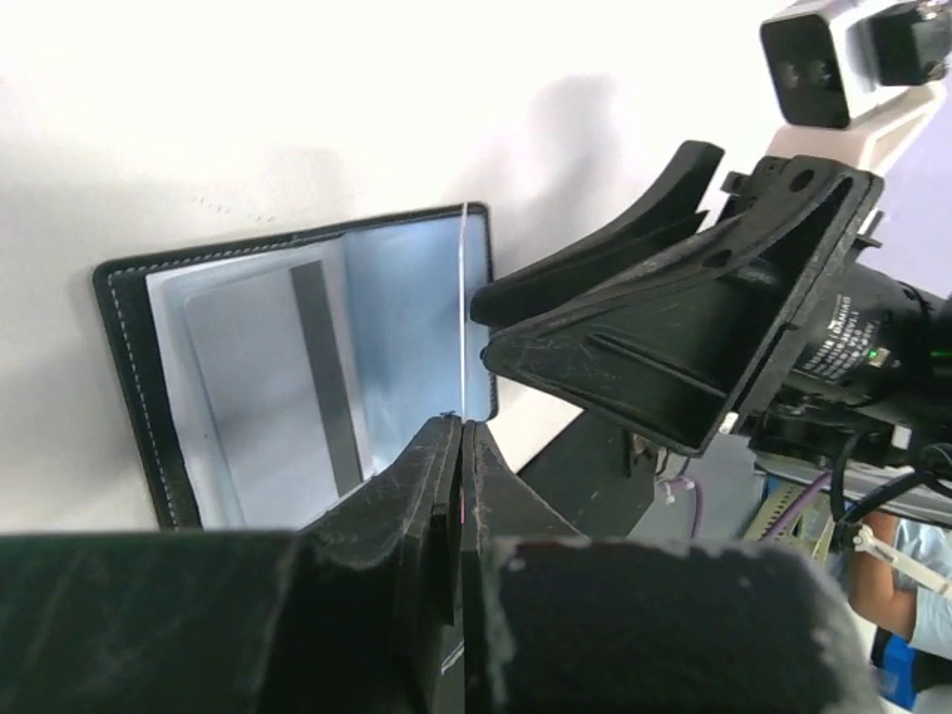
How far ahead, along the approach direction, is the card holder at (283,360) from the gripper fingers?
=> 3.7cm.
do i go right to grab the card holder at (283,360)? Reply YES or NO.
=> NO.
